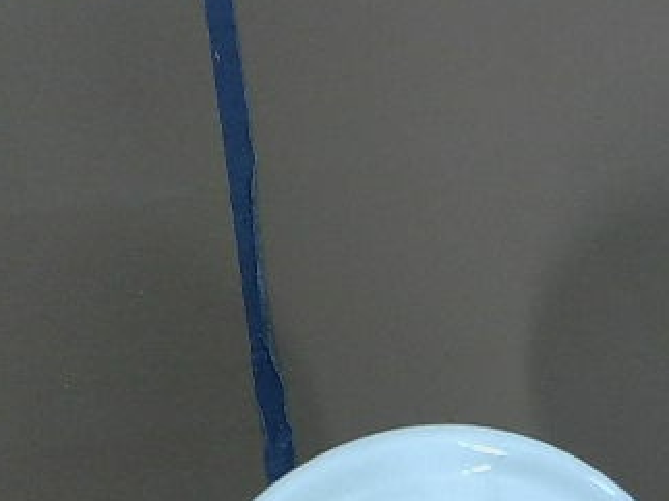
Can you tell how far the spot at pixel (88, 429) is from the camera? I'd estimate 31.4 cm.
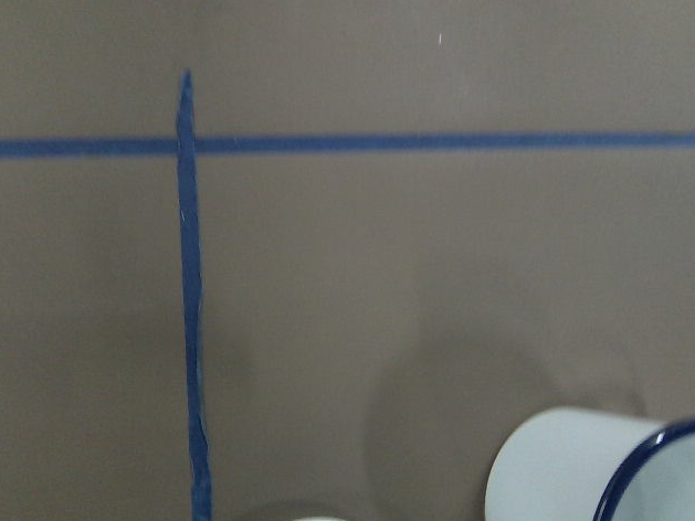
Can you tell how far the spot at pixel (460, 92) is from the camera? I'd estimate 29.6 cm.
